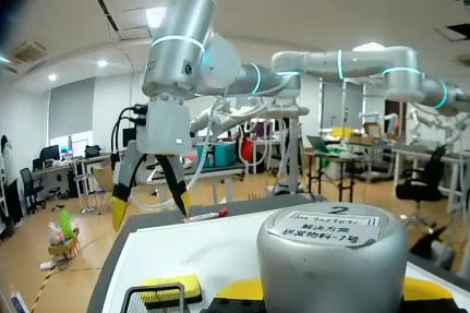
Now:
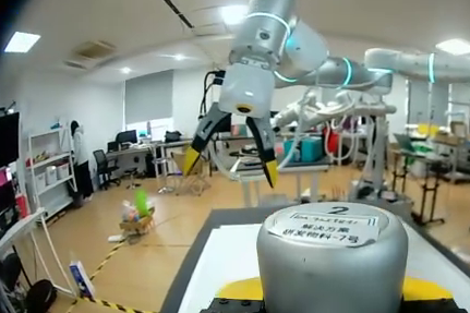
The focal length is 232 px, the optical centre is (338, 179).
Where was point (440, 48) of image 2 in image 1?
[353, 50]
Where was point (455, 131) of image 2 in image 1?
[369, 132]
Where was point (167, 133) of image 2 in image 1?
[87, 148]
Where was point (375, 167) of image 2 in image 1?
[290, 171]
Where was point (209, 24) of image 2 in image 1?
[134, 27]
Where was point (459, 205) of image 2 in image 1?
[377, 201]
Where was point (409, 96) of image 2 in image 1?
[322, 101]
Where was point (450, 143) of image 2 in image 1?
[365, 143]
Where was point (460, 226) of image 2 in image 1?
hidden
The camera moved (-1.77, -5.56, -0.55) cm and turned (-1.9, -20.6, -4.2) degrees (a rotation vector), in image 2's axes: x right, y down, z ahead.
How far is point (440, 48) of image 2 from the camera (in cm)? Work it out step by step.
In image 1: (353, 50)
Lens distortion: too large to triangulate
Estimated depth ≈ 363.9 cm
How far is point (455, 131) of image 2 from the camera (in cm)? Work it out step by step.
In image 1: (369, 132)
Lens distortion: too large to triangulate
Estimated depth ≈ 391.7 cm
